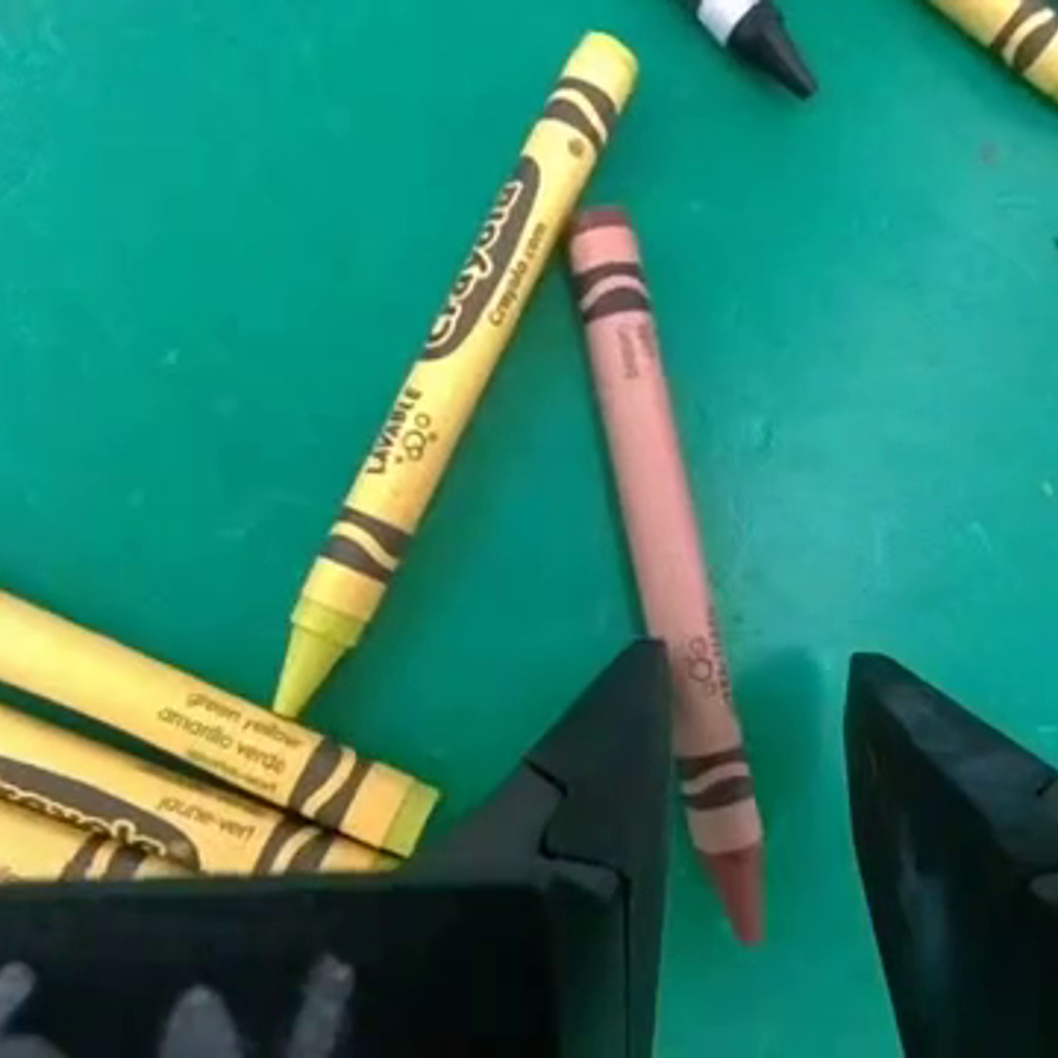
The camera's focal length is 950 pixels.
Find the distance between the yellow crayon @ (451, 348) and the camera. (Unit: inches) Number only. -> 4.4
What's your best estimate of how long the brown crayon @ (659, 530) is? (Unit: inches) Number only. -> 3.6
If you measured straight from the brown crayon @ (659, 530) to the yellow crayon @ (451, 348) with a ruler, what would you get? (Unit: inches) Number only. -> 1.3
